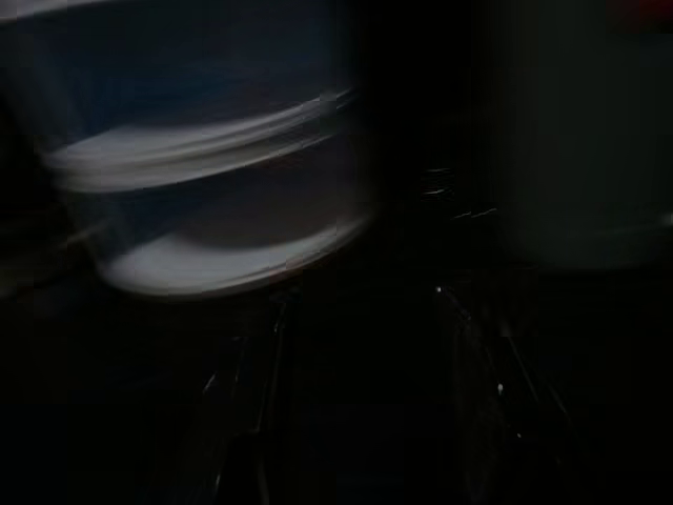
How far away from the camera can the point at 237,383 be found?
0.232 ft

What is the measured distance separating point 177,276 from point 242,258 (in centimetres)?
5.8

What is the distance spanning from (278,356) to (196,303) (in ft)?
0.927

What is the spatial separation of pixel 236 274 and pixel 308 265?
0.057 meters

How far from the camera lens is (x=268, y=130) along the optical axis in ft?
0.956

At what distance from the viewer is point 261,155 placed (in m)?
0.297

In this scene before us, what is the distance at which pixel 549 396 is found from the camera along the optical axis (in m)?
0.067

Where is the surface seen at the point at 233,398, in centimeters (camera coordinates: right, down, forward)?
(-1.7, 2.3, 7.0)

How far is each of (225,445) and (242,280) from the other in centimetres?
26.7

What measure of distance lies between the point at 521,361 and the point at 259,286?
0.871 ft

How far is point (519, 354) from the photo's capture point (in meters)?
0.073

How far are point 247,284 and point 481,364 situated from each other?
26.3cm

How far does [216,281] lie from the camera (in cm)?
32.9

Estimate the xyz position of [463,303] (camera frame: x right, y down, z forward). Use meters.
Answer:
(0.029, 0.010, 0.095)

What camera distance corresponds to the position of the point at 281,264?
12.74 inches

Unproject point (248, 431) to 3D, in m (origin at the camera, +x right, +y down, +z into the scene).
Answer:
(-0.014, 0.027, 0.066)

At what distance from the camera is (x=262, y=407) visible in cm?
6.9

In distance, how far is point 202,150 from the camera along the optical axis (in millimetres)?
293
